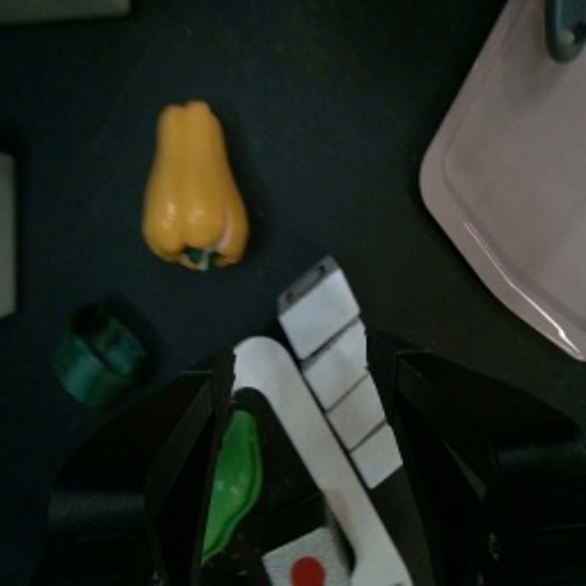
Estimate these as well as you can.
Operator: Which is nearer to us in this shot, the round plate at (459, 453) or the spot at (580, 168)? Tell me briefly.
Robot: I don't see the round plate anywhere in the frame.
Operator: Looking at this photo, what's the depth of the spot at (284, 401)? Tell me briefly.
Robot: The spot at (284, 401) is at a depth of 19.5 cm.
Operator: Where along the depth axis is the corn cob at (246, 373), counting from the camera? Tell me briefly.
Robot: This photo doesn't show any corn cob.
